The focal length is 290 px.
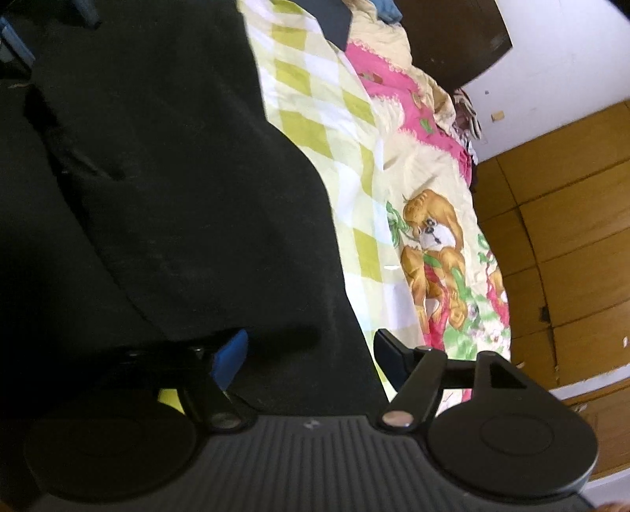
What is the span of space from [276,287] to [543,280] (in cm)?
196.8

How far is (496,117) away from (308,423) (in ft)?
6.52

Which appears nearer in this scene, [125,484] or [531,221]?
[125,484]

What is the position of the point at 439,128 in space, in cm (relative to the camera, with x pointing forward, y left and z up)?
(87.1, -45.3, 49.0)

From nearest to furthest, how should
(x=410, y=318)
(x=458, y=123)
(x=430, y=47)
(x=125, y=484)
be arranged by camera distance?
1. (x=125, y=484)
2. (x=410, y=318)
3. (x=430, y=47)
4. (x=458, y=123)

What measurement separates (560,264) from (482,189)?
0.78 meters

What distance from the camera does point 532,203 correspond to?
151.0cm

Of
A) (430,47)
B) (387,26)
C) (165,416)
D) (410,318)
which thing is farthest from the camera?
(430,47)

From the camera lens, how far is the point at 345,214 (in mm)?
290

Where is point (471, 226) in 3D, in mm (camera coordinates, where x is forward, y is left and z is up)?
(691, -429, 111)

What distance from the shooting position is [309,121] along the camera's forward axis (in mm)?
290

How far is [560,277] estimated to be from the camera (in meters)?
1.34

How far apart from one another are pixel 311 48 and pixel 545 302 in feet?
6.22

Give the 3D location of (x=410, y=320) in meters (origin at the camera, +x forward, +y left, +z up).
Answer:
(0.336, -0.122, -0.063)

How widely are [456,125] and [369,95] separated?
800mm

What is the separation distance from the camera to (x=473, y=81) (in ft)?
3.65

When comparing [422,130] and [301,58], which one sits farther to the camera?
[422,130]

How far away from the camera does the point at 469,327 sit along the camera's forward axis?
21.35 inches

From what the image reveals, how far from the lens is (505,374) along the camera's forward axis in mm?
72

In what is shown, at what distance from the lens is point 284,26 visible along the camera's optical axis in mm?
345

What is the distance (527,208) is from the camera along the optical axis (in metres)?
1.53

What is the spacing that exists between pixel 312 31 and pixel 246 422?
533mm
